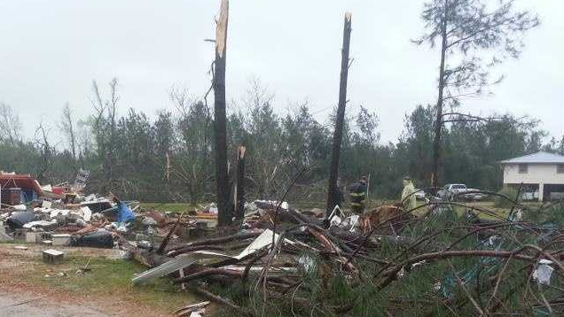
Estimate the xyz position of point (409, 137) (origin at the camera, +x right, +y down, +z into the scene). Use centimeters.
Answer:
(938, -154, 4616)

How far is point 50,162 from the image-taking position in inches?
1728

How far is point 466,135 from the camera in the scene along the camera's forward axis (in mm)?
46173

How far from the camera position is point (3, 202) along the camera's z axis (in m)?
22.0

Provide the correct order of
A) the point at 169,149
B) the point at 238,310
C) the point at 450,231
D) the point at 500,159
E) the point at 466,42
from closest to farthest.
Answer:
the point at 450,231 → the point at 238,310 → the point at 466,42 → the point at 169,149 → the point at 500,159

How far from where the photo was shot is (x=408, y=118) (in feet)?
169

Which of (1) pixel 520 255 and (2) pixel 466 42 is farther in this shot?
(2) pixel 466 42

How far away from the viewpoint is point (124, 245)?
1326 centimetres

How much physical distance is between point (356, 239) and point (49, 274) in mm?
5946

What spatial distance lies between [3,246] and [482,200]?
34.7ft

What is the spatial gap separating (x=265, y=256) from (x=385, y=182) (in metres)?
35.7

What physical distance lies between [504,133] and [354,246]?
59.2ft

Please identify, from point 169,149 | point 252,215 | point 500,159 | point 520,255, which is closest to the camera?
point 520,255

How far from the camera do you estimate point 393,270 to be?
175 inches

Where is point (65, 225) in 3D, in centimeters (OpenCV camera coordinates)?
(-602, 187, 1640)

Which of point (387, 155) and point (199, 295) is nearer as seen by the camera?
point (199, 295)

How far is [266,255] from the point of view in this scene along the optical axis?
7.03 m

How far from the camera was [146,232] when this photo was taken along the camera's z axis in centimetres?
1561

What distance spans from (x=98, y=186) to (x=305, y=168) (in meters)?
30.6

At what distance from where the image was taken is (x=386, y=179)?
42085mm

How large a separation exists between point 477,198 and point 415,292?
6.29ft

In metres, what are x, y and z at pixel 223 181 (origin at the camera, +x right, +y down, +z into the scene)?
(-1.24, 0.49, 12.66)

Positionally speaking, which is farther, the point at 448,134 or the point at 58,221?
the point at 448,134
